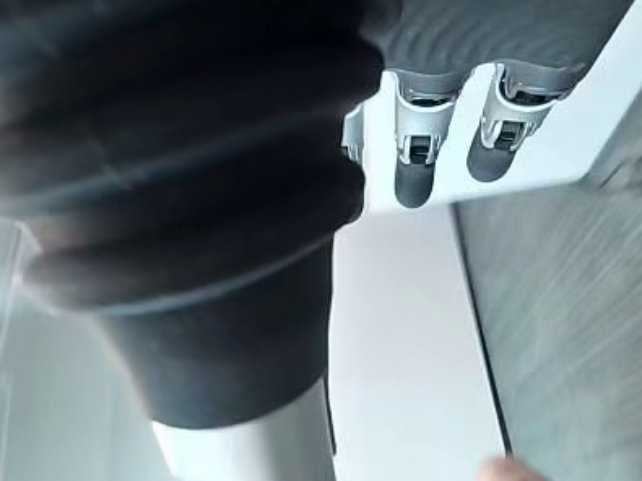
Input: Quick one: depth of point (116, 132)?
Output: 6.7 centimetres
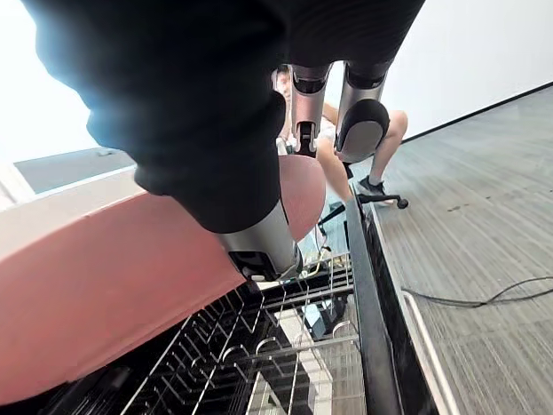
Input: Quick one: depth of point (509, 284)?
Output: 73.0 centimetres
